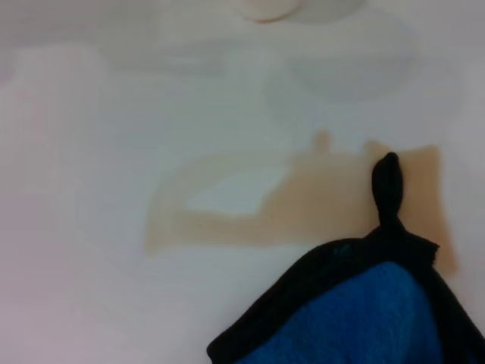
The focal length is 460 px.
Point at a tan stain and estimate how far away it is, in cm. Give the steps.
Position in the image: (322, 202)
Edge pixels: (153, 198), (370, 183)
Apparent size = sqrt((370 - 153)^2 + (198 - 183)^2) = 218 px
Physical size: about 9.6 cm
Distance = focal length * physical size / apparent size = 460 * 9.6 / 218 = 20.3 cm
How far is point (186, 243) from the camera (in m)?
0.194
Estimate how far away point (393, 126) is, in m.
0.216
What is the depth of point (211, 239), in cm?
19.5
